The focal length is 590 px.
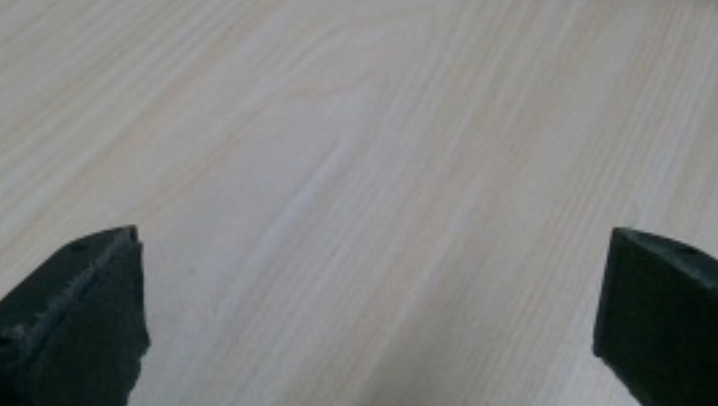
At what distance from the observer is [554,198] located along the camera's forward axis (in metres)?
0.18

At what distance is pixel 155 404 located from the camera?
14.0cm

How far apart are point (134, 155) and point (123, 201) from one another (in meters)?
0.02

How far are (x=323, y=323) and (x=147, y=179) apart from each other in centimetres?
7.0

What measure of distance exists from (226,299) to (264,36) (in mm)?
100

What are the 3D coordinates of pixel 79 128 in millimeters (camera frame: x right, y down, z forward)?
(-89, -24, 183)

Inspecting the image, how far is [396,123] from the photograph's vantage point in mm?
191

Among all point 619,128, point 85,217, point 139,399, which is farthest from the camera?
point 619,128

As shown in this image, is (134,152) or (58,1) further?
(58,1)

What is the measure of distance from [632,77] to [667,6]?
0.04 m

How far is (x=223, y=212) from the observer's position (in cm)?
17.0

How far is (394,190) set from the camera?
0.18m

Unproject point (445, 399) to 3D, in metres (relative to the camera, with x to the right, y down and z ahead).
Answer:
(0.021, 0.049, 0.146)

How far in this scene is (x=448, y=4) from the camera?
223 millimetres

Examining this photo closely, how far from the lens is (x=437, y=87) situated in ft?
0.66

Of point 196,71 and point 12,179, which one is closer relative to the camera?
point 12,179

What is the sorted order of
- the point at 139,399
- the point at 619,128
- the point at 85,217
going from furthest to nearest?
the point at 619,128 → the point at 85,217 → the point at 139,399

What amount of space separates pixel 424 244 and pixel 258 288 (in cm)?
4.8

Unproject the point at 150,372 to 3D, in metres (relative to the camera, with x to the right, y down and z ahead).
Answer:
(-0.053, 0.043, 0.144)

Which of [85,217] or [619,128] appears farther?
[619,128]

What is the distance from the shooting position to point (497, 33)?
216mm

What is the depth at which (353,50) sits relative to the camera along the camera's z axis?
0.680 ft
